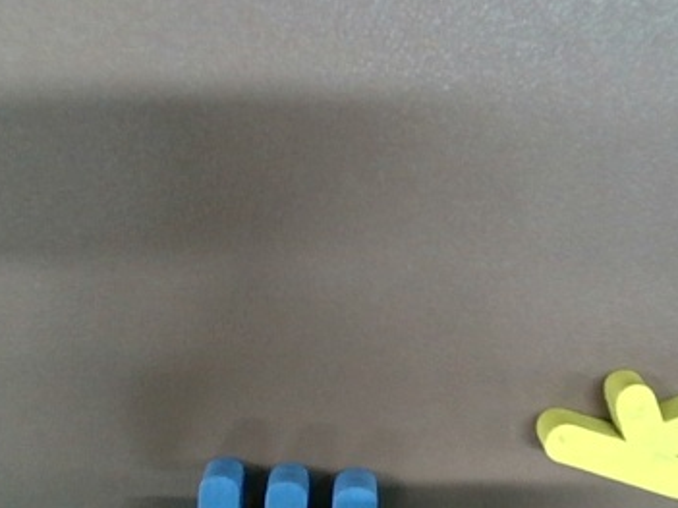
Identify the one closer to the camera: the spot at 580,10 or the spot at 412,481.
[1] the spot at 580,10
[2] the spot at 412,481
[1] the spot at 580,10
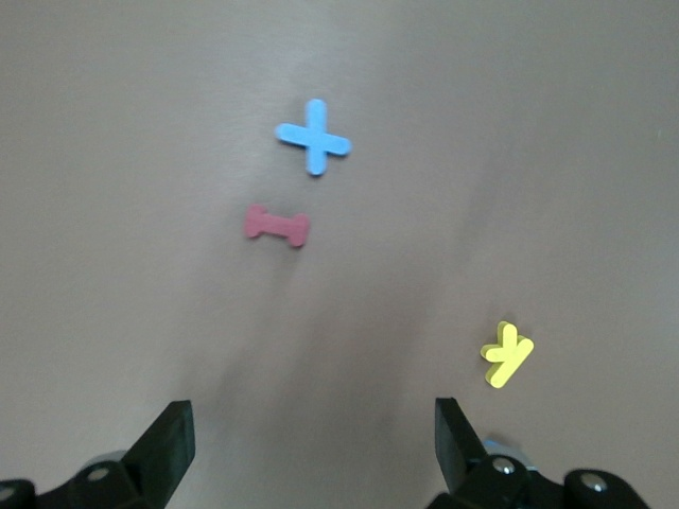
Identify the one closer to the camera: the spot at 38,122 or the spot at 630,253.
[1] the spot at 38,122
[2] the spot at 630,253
[1] the spot at 38,122
